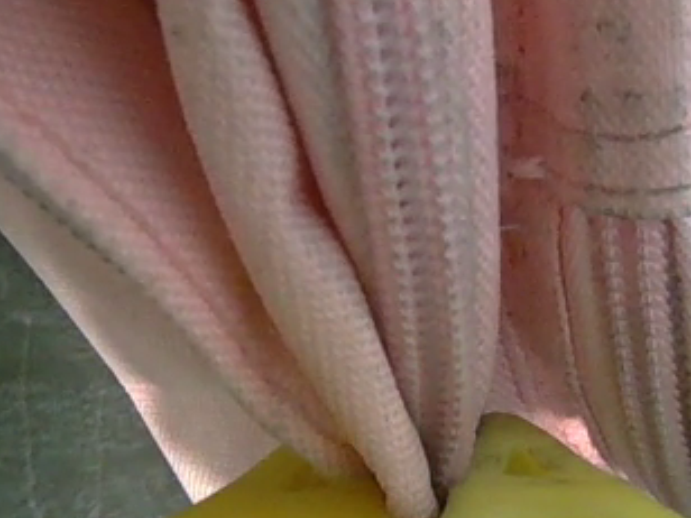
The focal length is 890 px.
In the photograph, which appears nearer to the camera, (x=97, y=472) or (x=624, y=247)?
(x=624, y=247)

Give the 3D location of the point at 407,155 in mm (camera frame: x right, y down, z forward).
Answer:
(5, -8, 66)

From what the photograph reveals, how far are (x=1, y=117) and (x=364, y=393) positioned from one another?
1.35 inches

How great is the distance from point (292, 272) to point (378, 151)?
0.038 ft

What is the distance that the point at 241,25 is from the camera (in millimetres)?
61

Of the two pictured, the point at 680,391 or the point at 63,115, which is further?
the point at 680,391

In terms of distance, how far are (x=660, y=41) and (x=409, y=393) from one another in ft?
0.121

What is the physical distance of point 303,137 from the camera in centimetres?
6.6

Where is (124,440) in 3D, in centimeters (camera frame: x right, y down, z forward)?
(-2.7, 2.2, 11.5)

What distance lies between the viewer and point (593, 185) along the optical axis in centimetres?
8.1

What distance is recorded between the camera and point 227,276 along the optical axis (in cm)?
7.4

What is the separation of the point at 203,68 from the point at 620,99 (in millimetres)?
37

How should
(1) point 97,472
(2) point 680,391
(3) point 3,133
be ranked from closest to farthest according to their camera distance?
(3) point 3,133 < (2) point 680,391 < (1) point 97,472

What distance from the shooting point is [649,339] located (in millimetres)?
88

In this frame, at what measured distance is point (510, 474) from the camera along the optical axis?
0.082 metres

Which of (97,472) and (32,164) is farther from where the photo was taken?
(97,472)

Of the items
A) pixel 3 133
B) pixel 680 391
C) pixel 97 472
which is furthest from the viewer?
pixel 97 472

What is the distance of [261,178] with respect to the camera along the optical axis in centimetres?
6.6

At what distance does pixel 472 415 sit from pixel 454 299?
1.3 centimetres

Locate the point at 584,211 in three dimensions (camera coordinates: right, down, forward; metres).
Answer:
(0.023, -0.004, 0.083)

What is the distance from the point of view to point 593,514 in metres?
0.073

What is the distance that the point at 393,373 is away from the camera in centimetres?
7.6
